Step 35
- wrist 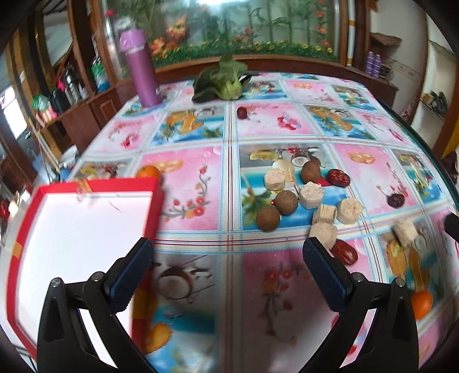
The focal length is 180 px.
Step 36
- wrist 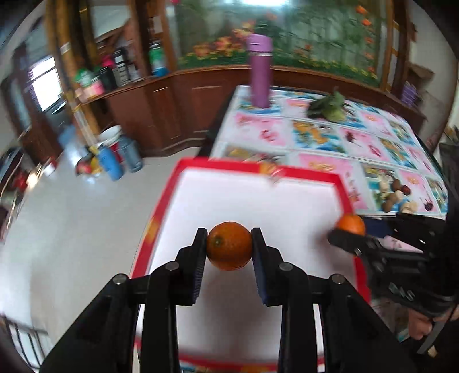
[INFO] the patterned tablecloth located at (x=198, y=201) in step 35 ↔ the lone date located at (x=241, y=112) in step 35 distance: 183 mm.
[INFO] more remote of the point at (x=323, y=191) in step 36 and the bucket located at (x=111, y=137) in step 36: The bucket located at (x=111, y=137) in step 36.
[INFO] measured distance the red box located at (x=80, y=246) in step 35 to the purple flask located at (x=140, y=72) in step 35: 394 mm.
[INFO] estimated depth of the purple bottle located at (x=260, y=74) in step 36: 401 mm.
